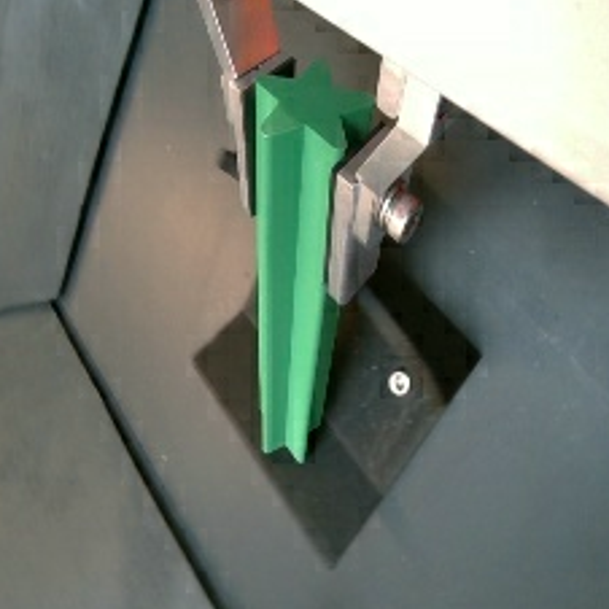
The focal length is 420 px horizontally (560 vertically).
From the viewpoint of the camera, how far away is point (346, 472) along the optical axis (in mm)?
232

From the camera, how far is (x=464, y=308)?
20.8cm

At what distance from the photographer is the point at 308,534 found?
21.8cm

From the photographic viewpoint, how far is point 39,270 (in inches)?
14.49

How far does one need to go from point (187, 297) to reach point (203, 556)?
0.148 meters

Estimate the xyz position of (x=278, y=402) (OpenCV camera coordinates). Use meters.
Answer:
(-0.013, 0.036, 0.204)

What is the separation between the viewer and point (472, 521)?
0.695 ft

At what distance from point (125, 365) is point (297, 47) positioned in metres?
0.233

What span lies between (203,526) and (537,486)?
225 mm

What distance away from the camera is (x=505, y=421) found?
20.2 centimetres

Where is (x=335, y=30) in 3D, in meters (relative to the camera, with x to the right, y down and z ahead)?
(0.017, -0.113, 0.232)

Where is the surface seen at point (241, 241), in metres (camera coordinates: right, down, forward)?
(-0.042, -0.031, 0.274)

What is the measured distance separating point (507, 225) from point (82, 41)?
0.301m

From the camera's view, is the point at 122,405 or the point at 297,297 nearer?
the point at 297,297

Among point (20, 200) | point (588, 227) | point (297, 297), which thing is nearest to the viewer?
point (297, 297)

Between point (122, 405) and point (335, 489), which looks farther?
point (122, 405)

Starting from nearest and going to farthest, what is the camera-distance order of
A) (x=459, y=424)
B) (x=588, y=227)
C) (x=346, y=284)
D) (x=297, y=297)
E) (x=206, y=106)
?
1. (x=346, y=284)
2. (x=297, y=297)
3. (x=588, y=227)
4. (x=459, y=424)
5. (x=206, y=106)

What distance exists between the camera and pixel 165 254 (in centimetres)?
31.1

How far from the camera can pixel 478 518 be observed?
0.211 meters

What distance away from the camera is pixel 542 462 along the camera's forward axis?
7.67 inches

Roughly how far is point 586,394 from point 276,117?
0.160 m

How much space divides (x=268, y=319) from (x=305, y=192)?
0.155 feet

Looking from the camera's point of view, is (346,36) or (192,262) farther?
(192,262)
